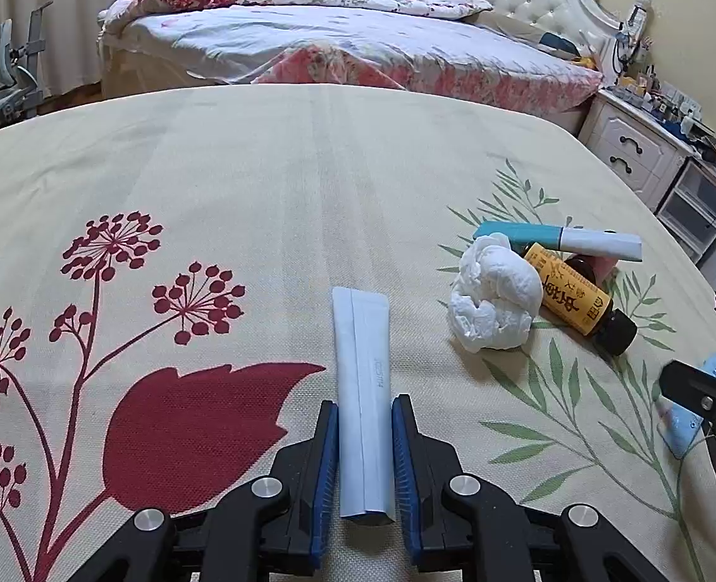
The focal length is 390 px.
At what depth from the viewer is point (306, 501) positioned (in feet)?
0.238

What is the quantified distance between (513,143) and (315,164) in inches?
7.94

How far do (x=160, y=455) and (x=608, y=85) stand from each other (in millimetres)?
2160

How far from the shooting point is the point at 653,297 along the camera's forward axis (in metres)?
0.205

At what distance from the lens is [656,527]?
0.102m

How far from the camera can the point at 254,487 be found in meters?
0.073

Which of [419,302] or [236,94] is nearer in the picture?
[419,302]

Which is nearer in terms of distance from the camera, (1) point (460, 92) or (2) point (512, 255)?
(2) point (512, 255)

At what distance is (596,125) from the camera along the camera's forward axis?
4.773 ft

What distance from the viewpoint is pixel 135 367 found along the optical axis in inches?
4.90

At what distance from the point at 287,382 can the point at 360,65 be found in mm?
534

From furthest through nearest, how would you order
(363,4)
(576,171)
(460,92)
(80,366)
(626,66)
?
(626,66) > (363,4) > (460,92) > (576,171) > (80,366)

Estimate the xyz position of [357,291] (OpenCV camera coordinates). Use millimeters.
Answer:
(0, 0, 159)

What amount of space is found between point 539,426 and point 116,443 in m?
0.154

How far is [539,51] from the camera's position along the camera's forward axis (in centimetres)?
138.9

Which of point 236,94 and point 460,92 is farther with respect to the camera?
point 460,92

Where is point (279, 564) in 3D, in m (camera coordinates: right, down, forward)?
(-0.015, 0.052, 0.060)

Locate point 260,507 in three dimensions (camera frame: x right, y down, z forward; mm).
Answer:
(-20, 43, 67)

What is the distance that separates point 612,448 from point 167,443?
17.2 centimetres

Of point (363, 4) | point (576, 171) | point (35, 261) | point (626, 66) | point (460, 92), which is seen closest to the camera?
point (35, 261)

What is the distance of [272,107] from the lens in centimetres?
30.0

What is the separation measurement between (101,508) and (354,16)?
1.223 meters

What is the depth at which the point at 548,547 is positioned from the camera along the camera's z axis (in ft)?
0.189
